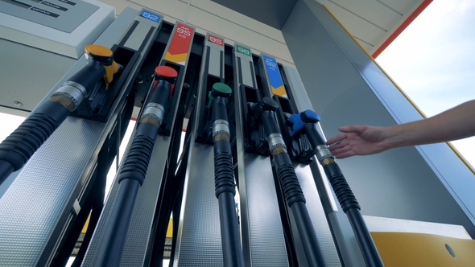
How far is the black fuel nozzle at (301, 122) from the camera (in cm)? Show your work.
Endpoints: (290, 134), (320, 117)
Physical span ~ 9.2 cm
Span in pixels = sqrt((320 - 290)**2 + (134 - 117)**2) = 34 px
Focal length ~ 210 px
Distance = focal length * physical span / span in pixels = 210 * 9.2 / 34 = 56.8 cm
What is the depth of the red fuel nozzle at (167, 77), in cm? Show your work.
Endpoints: (176, 71), (169, 96)
Physical span ~ 6.5 cm
Span in pixels = sqrt((176 - 169)**2 + (96 - 71)**2) = 26 px
Distance = focal length * physical span / span in pixels = 210 * 6.5 / 26 = 52.5 cm
